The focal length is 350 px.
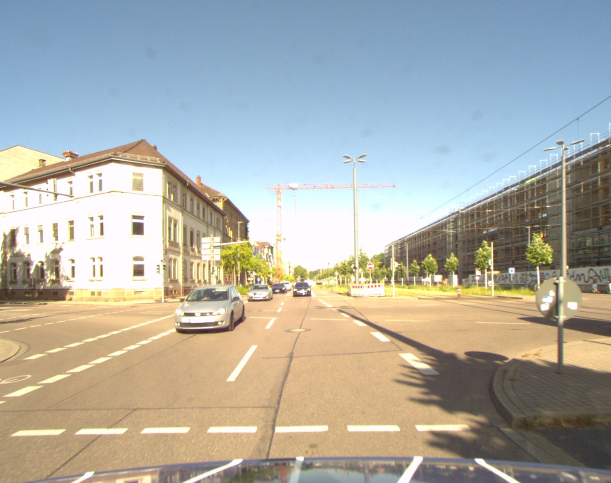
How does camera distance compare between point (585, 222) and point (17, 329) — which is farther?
point (585, 222)

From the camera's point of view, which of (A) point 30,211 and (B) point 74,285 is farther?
(A) point 30,211

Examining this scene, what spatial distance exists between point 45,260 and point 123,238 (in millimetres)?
11359

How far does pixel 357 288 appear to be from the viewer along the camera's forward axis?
30.4 metres

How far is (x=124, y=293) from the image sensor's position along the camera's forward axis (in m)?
29.2

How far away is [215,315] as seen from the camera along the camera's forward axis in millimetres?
10252

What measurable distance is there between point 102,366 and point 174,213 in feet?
95.5

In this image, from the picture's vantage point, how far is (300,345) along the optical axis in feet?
28.8

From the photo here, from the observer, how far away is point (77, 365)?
7235 mm

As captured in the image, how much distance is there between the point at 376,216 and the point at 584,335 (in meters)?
22.5

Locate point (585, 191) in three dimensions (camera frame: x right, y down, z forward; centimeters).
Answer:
(4436, -752, 5777)

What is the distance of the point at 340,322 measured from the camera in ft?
42.9

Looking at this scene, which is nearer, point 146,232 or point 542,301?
point 542,301

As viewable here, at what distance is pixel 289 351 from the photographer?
25.9ft

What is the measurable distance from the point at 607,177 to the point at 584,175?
681cm

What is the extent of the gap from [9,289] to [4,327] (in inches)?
1213

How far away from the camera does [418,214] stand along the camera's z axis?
30.8 m

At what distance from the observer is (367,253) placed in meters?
44.1

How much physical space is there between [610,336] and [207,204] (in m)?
43.7

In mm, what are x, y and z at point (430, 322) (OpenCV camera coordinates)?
(4489, 2958, 12418)

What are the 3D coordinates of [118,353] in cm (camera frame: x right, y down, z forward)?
(-467, 281, 839)

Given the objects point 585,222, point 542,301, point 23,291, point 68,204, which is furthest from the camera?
point 585,222

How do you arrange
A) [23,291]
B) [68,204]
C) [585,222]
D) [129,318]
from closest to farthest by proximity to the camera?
[129,318], [68,204], [23,291], [585,222]
